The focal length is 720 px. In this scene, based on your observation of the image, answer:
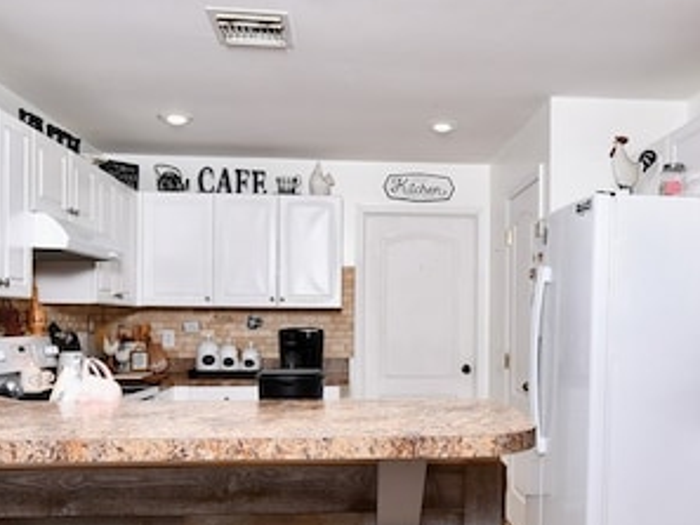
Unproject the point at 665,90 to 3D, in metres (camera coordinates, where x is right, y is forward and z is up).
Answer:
(1.49, 3.36, 0.80)

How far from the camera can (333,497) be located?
1.19 m

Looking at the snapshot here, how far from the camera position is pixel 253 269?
15.2 ft

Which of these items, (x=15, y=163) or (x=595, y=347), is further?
(x=15, y=163)

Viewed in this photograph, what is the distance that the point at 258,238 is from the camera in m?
4.63

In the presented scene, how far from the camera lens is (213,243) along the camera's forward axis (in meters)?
4.64

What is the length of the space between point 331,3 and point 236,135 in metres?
1.94

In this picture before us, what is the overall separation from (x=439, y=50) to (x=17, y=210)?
1847 mm

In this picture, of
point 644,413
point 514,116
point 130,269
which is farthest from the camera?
point 130,269

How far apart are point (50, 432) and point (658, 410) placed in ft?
7.14

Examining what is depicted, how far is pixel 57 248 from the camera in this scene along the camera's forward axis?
3.18 meters

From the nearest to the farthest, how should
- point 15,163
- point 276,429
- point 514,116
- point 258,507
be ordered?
point 276,429
point 258,507
point 15,163
point 514,116

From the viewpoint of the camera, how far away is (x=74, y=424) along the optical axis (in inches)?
41.1

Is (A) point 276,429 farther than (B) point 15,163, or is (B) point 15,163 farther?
(B) point 15,163

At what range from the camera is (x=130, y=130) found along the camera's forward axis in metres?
4.40

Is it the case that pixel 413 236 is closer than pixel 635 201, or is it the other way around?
pixel 635 201

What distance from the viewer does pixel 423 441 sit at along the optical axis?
3.11ft

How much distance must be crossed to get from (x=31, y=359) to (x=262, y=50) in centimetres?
167

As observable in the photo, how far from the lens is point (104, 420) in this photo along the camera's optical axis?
1099 millimetres

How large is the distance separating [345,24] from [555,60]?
91 cm

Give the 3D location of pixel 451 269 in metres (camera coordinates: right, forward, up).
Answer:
(0.72, 4.97, -0.06)

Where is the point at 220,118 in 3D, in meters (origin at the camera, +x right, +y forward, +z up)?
(-0.69, 4.06, 0.76)

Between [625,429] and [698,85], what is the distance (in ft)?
5.66
